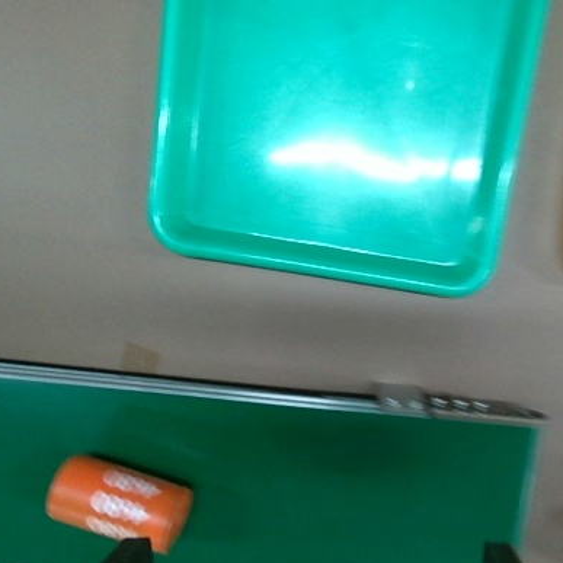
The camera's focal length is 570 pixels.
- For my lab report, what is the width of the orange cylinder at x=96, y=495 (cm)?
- ~5cm
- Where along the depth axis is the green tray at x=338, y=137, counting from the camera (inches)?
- ~16in
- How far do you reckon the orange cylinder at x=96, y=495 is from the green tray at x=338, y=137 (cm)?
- ~30cm
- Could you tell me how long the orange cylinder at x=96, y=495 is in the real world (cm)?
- ~9cm
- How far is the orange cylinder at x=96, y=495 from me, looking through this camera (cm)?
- ~37cm
